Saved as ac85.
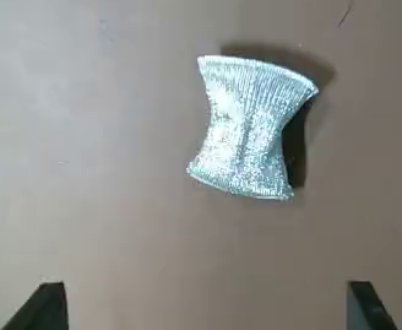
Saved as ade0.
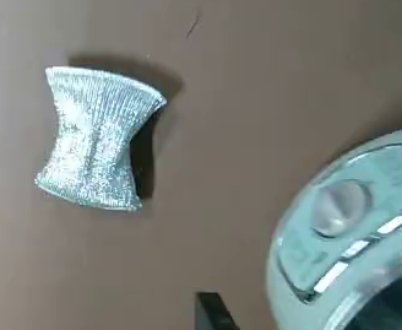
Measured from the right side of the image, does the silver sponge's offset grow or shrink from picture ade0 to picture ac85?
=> shrink
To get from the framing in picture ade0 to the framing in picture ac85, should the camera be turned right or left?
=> left
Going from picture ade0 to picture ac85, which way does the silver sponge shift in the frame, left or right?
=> right
